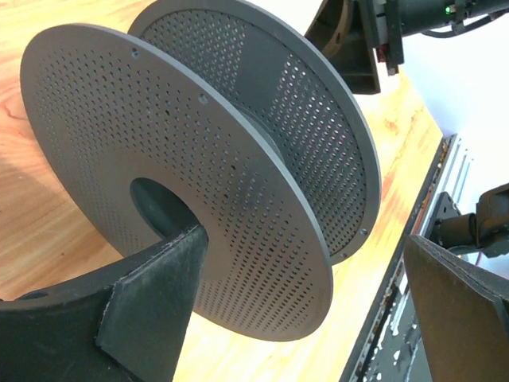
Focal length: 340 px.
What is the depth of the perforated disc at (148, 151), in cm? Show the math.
Physical size ≈ 17.2 cm
Endpoints: (35, 38), (320, 323)
Size in the image = √((320 - 35)² + (323 - 38)²) = 403 px
Depth = focal length × physical size / size in the image = 340 × 17.2 / 403 = 14.5 cm
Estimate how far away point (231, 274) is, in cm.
17.2
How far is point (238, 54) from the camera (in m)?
0.175
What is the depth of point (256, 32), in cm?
16.4
